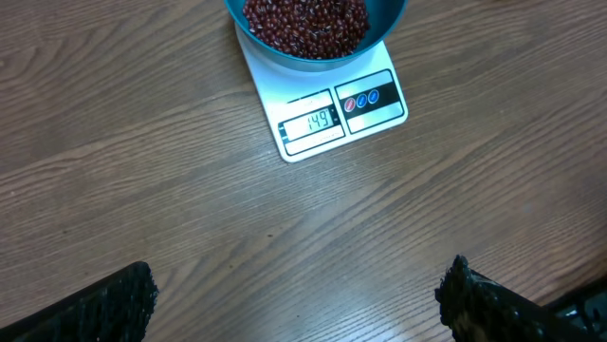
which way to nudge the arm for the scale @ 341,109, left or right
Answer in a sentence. Aligning the TCP with the scale @ 341,109 requires a shift to the right.
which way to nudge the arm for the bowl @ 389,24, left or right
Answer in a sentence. Aligning the TCP with the bowl @ 389,24 requires a shift to the right.
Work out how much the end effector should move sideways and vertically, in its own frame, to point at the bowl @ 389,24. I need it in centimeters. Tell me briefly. Shift 7.6 cm to the right and 7.0 cm up.
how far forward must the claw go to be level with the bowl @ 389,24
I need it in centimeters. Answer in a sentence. In the gripper's forward direction, the gap from the tips to the bowl @ 389,24 measures 23.3 cm.
